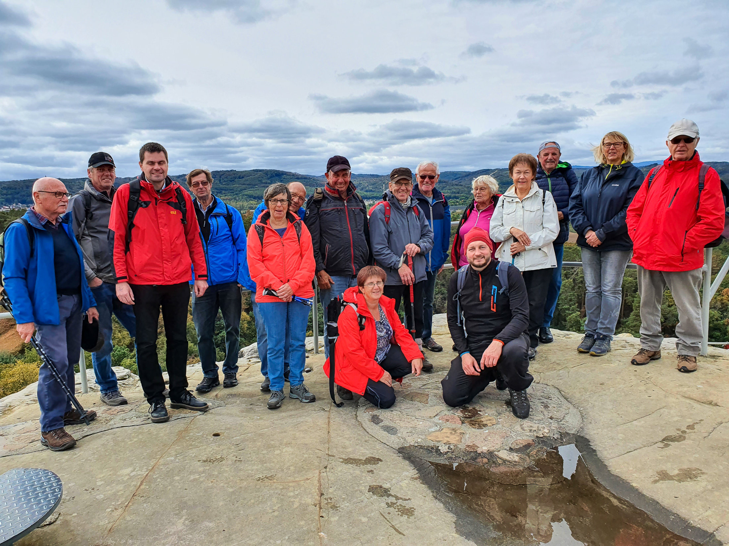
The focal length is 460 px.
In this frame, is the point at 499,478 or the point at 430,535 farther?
the point at 499,478

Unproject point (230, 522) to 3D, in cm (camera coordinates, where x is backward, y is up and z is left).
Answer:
(-248, -135, 73)

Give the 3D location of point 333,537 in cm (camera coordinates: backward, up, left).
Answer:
(-235, -136, 16)

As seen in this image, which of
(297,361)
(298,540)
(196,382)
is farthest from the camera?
(196,382)

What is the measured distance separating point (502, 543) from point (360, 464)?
1.03 metres

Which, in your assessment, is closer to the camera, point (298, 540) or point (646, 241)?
point (298, 540)

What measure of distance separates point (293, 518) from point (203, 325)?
265 centimetres

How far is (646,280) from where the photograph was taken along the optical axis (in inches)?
181

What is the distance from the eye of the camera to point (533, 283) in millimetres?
4762

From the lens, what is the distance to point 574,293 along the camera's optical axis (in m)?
13.0

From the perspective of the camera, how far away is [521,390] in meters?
3.84

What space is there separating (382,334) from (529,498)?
74.7 inches

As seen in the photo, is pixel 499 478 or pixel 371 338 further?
pixel 371 338

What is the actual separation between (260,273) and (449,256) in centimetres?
276

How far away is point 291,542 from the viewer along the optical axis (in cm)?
232

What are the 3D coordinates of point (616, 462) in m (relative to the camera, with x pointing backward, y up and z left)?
(-3.09, -1.28, -1.70)

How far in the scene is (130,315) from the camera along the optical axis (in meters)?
4.55

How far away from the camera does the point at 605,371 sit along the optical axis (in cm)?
453

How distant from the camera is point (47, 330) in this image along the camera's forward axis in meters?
3.55

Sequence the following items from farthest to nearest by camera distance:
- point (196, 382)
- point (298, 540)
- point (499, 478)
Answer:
1. point (196, 382)
2. point (499, 478)
3. point (298, 540)

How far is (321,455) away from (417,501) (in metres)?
0.78

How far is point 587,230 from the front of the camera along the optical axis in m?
4.85

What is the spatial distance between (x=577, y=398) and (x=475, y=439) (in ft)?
4.13
